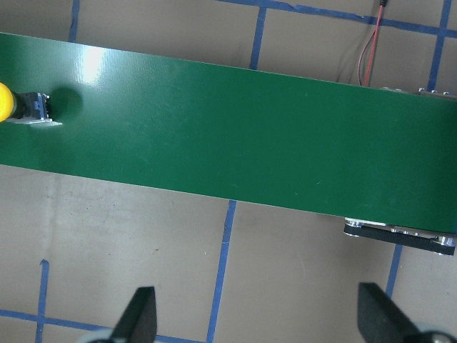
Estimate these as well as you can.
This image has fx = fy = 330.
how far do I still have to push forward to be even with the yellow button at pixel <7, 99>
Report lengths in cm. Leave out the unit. 17.5
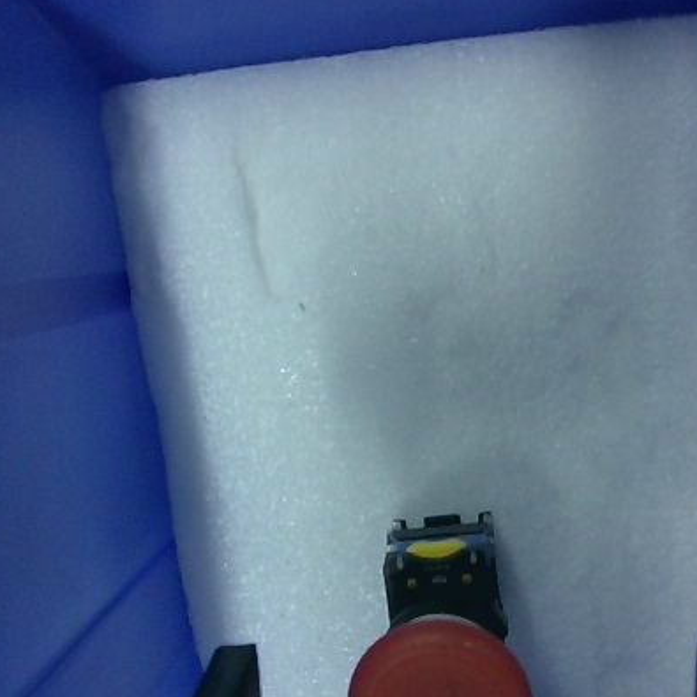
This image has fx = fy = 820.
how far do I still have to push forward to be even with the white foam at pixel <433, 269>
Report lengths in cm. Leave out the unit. 7.9
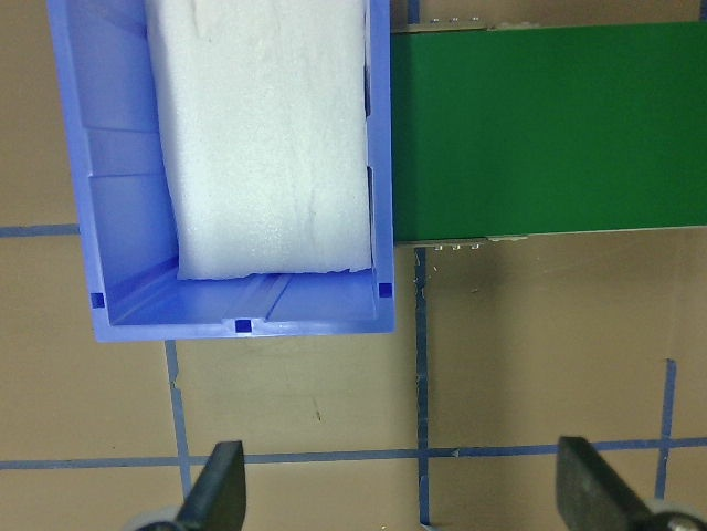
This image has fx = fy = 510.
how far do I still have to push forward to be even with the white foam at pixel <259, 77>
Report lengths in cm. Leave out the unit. 26.8
